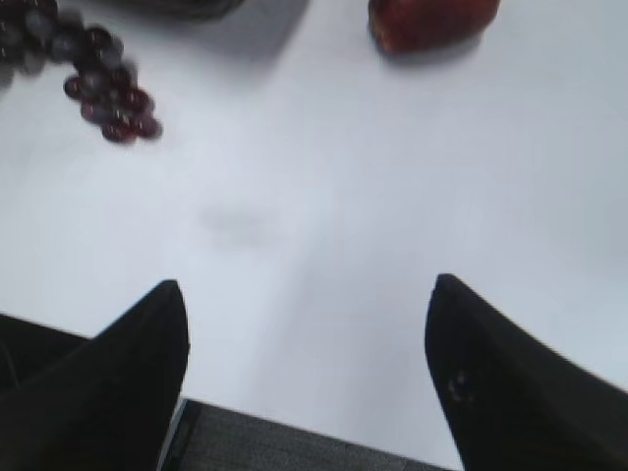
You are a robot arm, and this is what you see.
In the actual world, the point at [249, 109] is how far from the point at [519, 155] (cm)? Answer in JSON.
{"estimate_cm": 20.9}

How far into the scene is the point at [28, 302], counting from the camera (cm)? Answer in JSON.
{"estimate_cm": 34.5}

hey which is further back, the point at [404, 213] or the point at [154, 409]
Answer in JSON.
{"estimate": "point at [404, 213]"}

